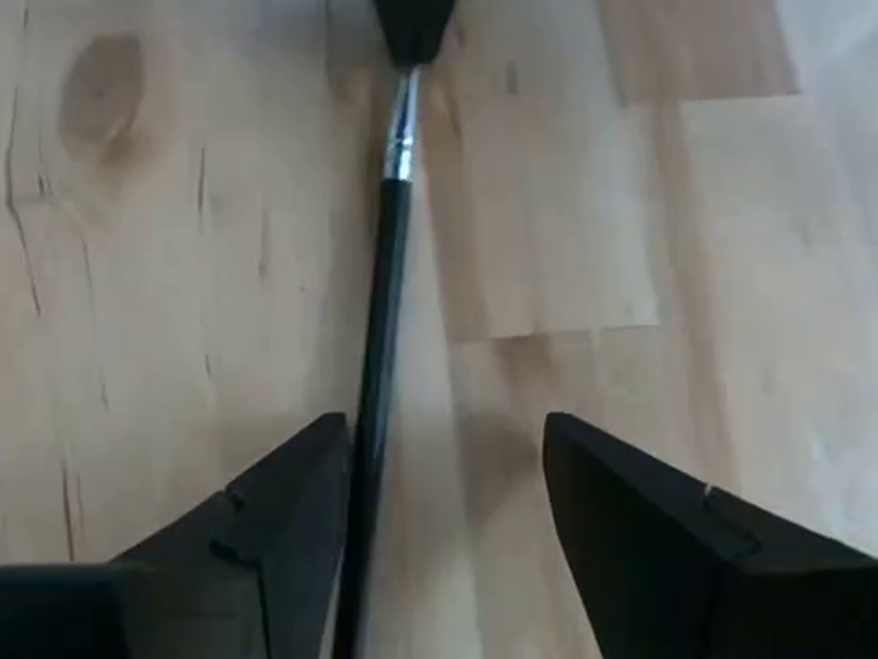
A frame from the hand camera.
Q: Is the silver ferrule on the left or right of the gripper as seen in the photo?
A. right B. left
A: B
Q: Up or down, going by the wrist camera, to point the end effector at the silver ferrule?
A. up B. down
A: A
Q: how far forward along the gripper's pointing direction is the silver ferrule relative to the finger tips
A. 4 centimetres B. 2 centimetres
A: A
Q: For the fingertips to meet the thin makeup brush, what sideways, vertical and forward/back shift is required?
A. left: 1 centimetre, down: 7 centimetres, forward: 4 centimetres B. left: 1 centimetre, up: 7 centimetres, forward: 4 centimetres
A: B
